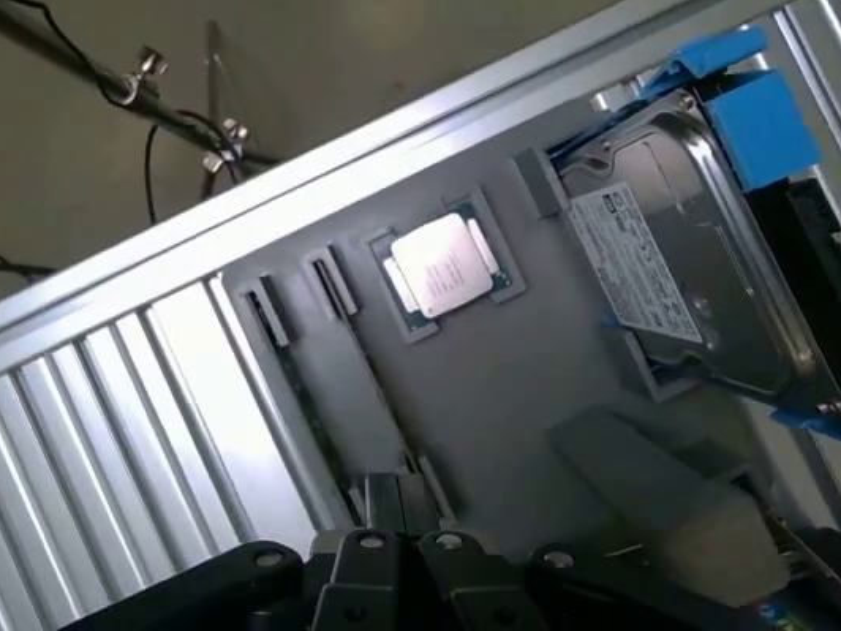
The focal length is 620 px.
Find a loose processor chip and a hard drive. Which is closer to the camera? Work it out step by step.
Loose processor chip: at (443, 266), depth ≈ 30.0 cm
Hard drive: at (680, 269), depth ≈ 20.2 cm
Compare the depths: 20.2 < 30.0
Closer: hard drive
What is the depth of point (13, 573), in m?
0.336
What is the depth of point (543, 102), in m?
0.318
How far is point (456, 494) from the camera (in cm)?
31.0
